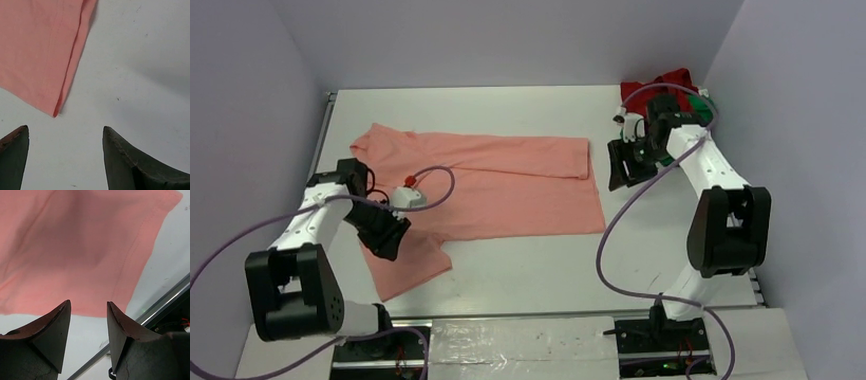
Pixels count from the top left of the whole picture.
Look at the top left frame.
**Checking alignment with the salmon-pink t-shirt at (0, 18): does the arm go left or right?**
Left, that's it.

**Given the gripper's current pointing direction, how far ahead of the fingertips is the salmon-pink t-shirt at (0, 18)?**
Looks like 139 millimetres.

